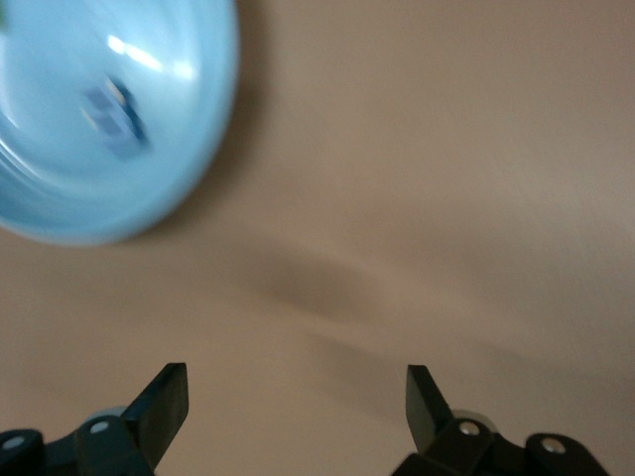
Tell me how far the end effector's fingertips are from the blue plate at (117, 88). A rough figure will do.
About 18 cm.
